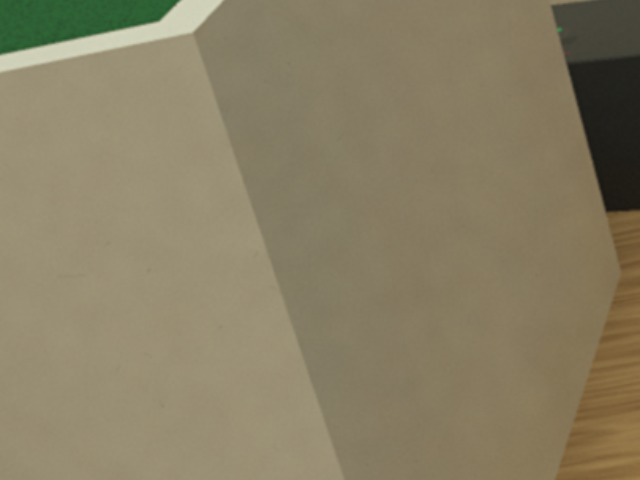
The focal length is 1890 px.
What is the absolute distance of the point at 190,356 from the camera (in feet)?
1.511

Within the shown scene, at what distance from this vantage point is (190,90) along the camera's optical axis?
1.400ft

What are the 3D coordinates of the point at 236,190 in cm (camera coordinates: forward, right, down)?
(43.5, -1.9, -1.1)

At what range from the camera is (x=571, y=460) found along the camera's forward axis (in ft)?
2.095

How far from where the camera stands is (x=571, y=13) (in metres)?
0.842

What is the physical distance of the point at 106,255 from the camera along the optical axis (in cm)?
45.4

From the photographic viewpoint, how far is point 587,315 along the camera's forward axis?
698 millimetres

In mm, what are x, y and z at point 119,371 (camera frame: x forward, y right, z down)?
(469, -50, 33)

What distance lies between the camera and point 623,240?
782 mm

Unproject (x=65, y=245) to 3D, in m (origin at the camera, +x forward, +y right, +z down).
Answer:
(0.456, -0.062, 0.001)

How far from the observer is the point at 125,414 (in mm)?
475

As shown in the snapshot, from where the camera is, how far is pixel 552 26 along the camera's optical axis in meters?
0.711
